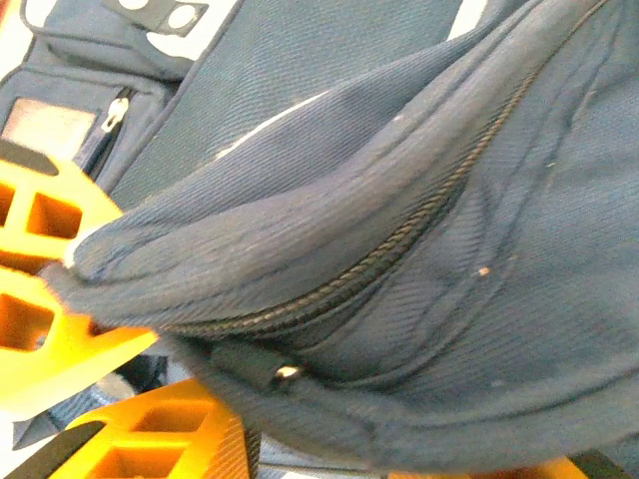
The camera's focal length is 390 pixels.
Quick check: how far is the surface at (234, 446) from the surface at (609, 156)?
Approx. 9.6cm
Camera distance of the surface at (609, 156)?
Approx. 8.4cm
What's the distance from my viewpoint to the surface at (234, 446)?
Approx. 6.9cm
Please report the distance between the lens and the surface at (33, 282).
Approx. 7.9cm
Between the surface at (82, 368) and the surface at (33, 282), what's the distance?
Approx. 2.0cm
